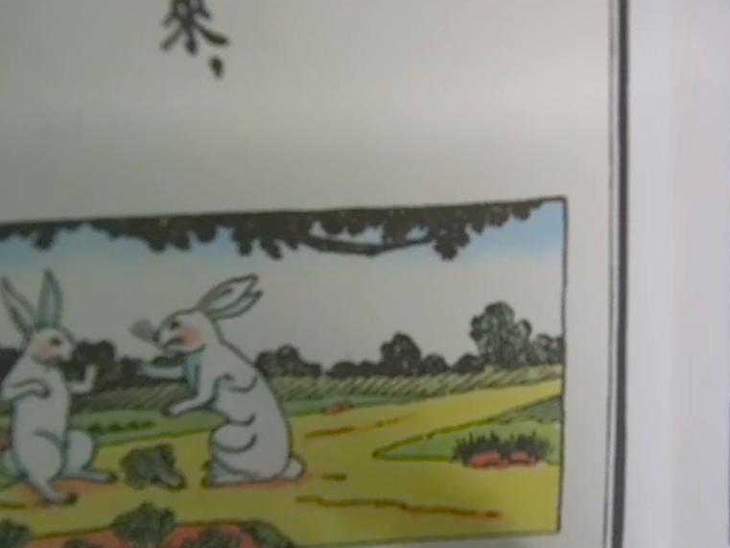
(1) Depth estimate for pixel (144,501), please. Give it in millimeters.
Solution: 87 mm
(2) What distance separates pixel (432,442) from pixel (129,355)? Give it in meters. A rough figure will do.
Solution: 0.04 m
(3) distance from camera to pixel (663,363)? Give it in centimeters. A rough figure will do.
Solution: 9 cm
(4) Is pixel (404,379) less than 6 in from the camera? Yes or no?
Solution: Yes
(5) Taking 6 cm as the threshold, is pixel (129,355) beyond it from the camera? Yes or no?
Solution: Yes
